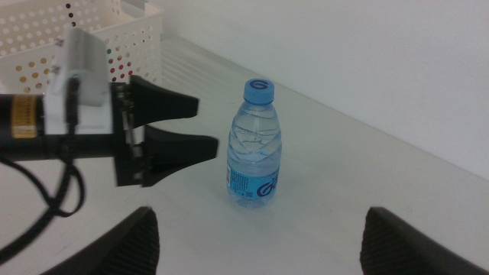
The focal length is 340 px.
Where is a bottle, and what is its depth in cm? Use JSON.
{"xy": [255, 134], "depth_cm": 36.8}
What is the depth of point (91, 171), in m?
0.467
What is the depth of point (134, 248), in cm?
9.7
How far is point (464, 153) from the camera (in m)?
0.508
